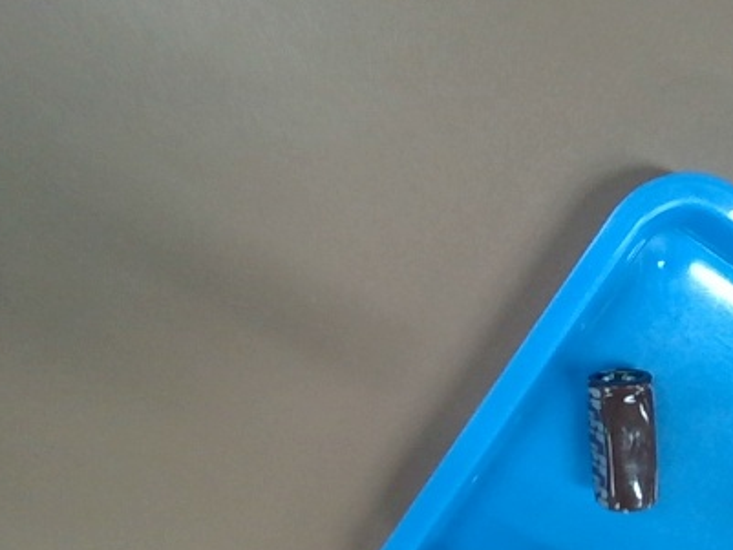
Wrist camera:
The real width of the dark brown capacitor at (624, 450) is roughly 2.9 centimeters.
